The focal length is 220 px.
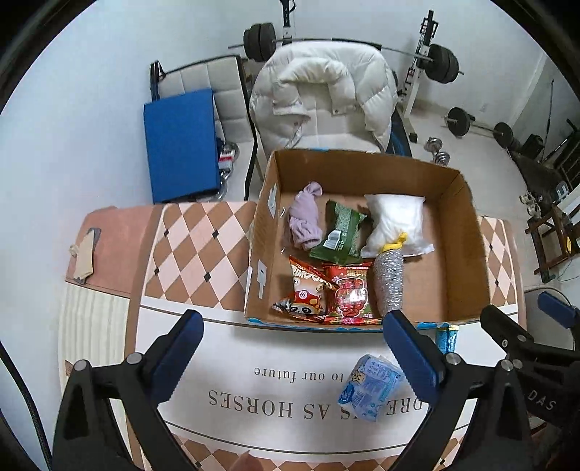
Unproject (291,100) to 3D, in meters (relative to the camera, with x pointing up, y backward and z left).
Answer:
(0.530, -0.685, 0.003)

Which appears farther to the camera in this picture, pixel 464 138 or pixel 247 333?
pixel 464 138

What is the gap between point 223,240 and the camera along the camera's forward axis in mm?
391

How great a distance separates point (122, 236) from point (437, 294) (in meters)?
0.664

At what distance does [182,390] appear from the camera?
0.952 ft

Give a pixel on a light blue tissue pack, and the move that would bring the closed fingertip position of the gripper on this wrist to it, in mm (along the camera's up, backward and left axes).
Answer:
(370, 388), offset (-168, -127, -112)

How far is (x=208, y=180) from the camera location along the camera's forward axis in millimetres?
752

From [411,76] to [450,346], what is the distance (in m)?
1.844

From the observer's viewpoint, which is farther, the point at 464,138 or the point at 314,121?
the point at 464,138

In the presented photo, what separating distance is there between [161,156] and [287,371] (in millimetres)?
840

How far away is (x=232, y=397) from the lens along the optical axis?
28.7 centimetres

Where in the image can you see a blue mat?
(181, 145)

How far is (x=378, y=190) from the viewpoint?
0.374 metres

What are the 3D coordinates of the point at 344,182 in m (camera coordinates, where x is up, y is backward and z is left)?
(0.111, -0.366, -0.089)

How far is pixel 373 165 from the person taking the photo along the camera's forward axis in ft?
1.053

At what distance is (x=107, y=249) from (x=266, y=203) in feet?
1.408

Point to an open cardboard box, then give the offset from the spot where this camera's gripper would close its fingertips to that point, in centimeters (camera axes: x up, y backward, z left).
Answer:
(471, 261), offset (1.2, -13.3, -28.1)

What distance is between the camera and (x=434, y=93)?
1392 mm

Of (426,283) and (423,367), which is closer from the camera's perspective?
(423,367)

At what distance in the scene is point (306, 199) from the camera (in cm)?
34.8
